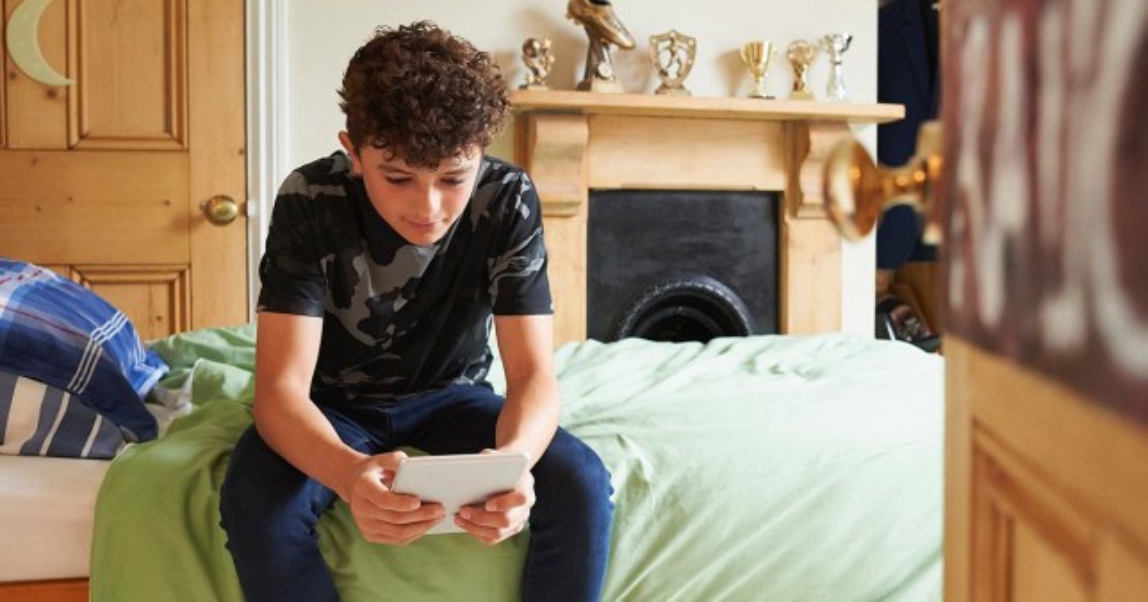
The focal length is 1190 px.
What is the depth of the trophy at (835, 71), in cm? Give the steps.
Endpoints: (839, 32), (830, 99)
Actual span ≈ 18.8 cm
Span in pixels = √((839 − 830)² + (99 − 32)²) = 68 px
Distance = focal length × actual span / span in pixels = 1190 × 18.8 / 68 = 329.0 cm
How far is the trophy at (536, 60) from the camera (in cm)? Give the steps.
Endpoints: (538, 37), (537, 89)
Actual span ≈ 13.5 cm
Span in pixels = √((538 − 537)² + (89 − 37)²) = 52 px
Distance = focal length × actual span / span in pixels = 1190 × 13.5 / 52 = 308.9 cm
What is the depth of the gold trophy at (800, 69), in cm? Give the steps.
Endpoints: (804, 39), (797, 100)
Actual span ≈ 16.9 cm
Span in pixels = √((804 − 797)² + (100 − 39)²) = 61 px
Distance = focal length × actual span / span in pixels = 1190 × 16.9 / 61 = 329.7 cm
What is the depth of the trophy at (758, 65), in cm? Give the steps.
Endpoints: (757, 40), (757, 98)
Actual span ≈ 16.1 cm
Span in pixels = 98 − 40 = 58 px
Distance = focal length × actual span / span in pixels = 1190 × 16.1 / 58 = 330.3 cm
